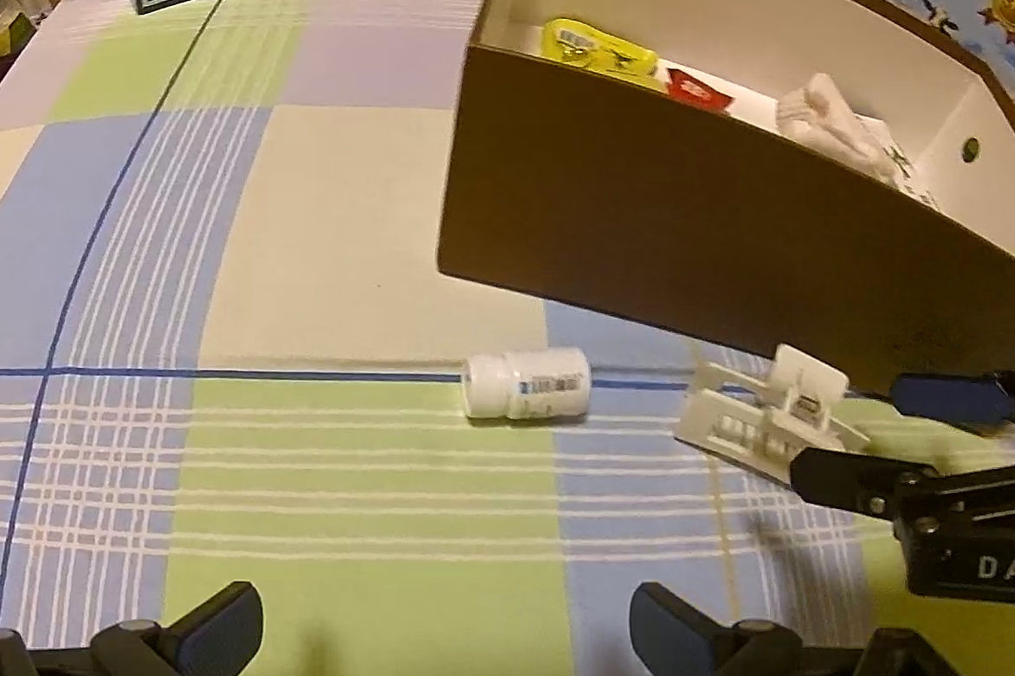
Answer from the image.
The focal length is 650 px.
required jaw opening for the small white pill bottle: 0.026 metres.
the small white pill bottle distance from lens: 0.241 metres.
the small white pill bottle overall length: 0.050 metres.
